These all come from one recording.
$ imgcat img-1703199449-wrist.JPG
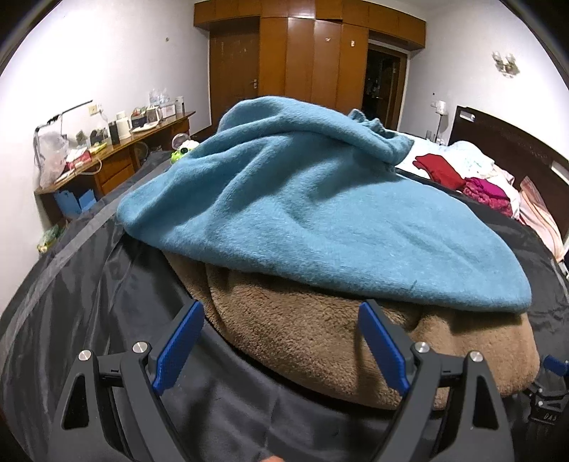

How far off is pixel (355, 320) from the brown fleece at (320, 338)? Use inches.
0.9 inches
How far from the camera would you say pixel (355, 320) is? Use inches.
4.4 inches
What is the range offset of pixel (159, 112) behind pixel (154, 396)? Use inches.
64.4 inches
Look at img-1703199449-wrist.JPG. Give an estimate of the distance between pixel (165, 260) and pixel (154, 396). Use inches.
6.9 inches
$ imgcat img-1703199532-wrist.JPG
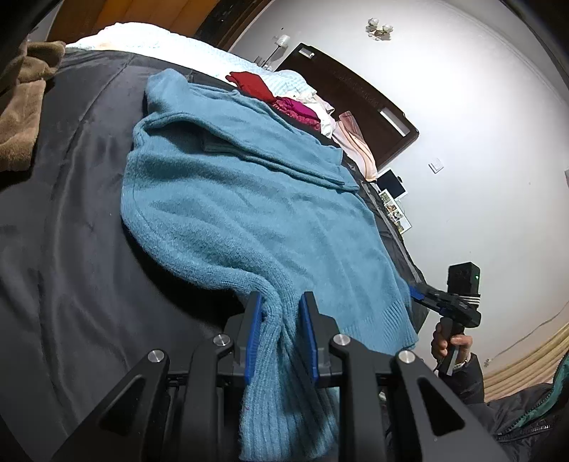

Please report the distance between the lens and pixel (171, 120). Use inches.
7.4 inches
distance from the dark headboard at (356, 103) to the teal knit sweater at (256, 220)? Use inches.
72.0 inches
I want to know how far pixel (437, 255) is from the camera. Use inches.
49.3 inches
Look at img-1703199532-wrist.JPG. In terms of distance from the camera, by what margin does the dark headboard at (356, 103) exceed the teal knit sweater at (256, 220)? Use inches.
49.5 inches
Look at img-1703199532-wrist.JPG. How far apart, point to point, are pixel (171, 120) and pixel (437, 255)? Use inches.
64.7 inches
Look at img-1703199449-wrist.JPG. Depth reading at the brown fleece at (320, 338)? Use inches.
4.3 inches
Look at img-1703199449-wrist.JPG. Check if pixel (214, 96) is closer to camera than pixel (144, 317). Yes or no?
no
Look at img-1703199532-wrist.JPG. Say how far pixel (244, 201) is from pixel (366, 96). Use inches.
71.9 inches
